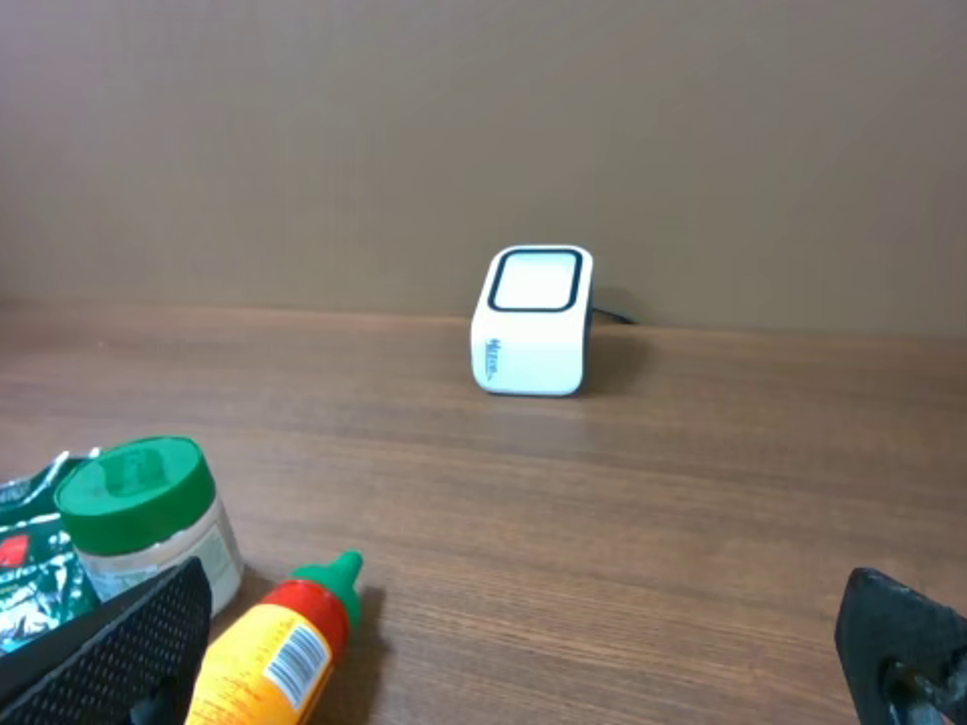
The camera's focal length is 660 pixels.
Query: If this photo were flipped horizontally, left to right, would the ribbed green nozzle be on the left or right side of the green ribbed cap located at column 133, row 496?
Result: left
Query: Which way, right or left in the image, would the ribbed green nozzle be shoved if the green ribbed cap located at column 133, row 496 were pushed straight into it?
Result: right
